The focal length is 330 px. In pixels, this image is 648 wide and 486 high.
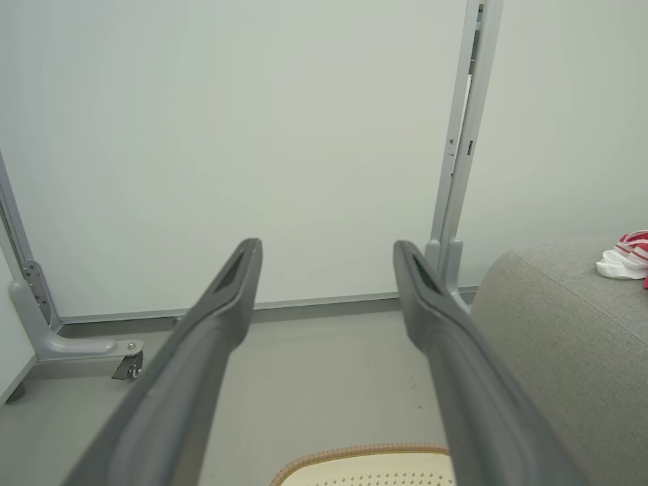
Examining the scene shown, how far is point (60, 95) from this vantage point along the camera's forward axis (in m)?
0.586

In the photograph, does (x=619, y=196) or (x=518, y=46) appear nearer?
(x=518, y=46)

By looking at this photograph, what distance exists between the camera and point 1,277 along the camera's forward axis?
57.2cm

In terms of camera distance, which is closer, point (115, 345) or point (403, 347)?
point (115, 345)

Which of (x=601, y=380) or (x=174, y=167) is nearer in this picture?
(x=601, y=380)

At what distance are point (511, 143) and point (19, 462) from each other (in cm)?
121.5

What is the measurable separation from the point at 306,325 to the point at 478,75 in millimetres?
747

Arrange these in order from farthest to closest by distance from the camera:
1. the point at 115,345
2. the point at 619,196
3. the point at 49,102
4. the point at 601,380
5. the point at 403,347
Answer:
the point at 619,196 > the point at 403,347 > the point at 115,345 > the point at 49,102 > the point at 601,380

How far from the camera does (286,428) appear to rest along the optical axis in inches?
25.29

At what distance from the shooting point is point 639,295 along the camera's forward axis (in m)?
0.460

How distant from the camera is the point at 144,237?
73.6 centimetres

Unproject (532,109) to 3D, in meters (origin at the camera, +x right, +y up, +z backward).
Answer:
(0.500, 0.322, -0.776)

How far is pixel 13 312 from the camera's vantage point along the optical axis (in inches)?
23.73

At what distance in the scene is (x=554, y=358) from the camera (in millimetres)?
498

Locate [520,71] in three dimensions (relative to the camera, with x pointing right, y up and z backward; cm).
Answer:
(45.1, 39.4, -73.5)

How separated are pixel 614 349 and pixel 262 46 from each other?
0.749m

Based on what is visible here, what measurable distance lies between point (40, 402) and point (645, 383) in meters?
1.026

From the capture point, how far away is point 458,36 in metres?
0.685

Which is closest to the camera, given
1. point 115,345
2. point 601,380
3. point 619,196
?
point 601,380

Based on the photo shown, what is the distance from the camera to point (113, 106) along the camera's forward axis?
2.014 feet

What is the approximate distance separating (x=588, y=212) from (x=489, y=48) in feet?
1.877

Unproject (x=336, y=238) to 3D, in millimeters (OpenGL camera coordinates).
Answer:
(32, 12, -829)

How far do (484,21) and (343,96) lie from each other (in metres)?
0.344
